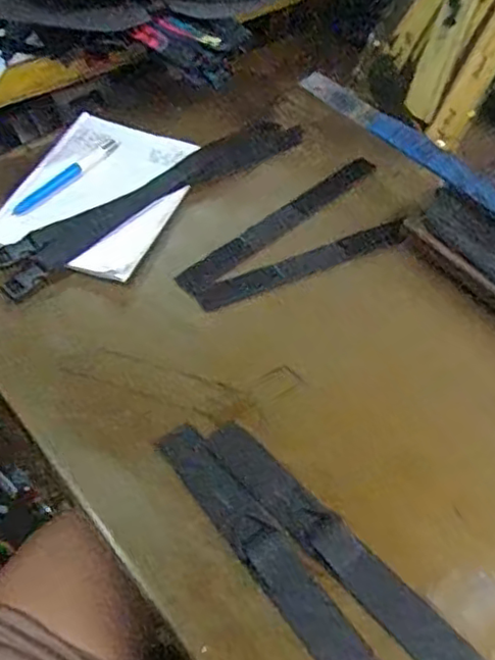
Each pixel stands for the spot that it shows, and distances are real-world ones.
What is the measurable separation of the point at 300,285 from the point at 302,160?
17.7cm

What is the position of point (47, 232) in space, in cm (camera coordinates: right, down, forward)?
(-18.8, -9.2, 61.5)

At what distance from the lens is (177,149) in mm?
709

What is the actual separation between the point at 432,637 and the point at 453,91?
505 mm

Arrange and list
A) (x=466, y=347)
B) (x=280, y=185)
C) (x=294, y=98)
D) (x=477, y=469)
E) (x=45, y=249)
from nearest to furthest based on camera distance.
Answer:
1. (x=477, y=469)
2. (x=466, y=347)
3. (x=45, y=249)
4. (x=280, y=185)
5. (x=294, y=98)

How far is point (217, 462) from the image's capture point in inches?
19.68

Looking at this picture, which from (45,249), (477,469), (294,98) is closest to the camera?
(477,469)

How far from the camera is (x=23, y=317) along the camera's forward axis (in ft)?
1.94

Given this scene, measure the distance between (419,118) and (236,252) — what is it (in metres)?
0.25

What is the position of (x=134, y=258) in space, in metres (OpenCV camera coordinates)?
(-0.104, -0.066, 0.603)

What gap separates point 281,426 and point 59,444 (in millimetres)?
180

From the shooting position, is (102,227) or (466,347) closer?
(466,347)

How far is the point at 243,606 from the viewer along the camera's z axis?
16.96 inches

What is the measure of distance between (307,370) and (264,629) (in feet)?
0.67

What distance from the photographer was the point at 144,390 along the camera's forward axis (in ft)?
1.78

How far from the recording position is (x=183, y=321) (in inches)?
22.61

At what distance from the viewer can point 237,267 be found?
61.1cm

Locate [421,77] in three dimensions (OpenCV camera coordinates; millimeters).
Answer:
(180, -262, 666)

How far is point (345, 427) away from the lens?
517mm

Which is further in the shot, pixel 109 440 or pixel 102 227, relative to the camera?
pixel 102 227

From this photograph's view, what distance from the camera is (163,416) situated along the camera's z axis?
527 millimetres

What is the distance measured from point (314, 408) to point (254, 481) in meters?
0.08

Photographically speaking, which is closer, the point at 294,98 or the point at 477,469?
the point at 477,469
